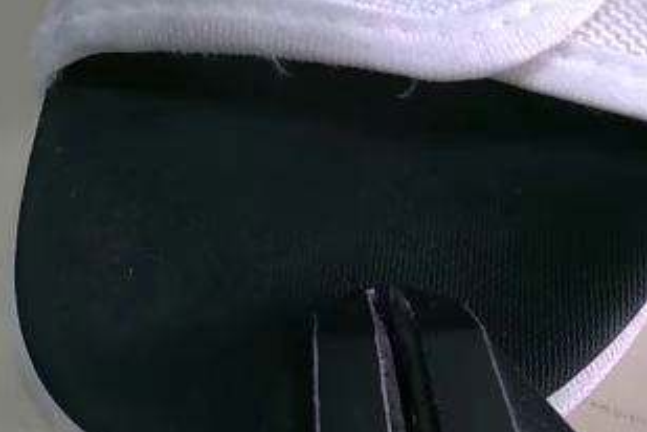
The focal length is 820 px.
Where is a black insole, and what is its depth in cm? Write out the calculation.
Pixel: (210, 196)
Opposite edges: (18, 248), (637, 309)
Size in pixels = √((637 − 18)² + (309 − 248)²) = 622 px
Physical size ≈ 7.6 cm
Depth = focal length × physical size ÷ size in pixels = 820 × 7.6 ÷ 622 = 10.0 cm
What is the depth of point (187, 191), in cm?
10.2
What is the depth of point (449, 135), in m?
0.104
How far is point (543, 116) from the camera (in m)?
0.104
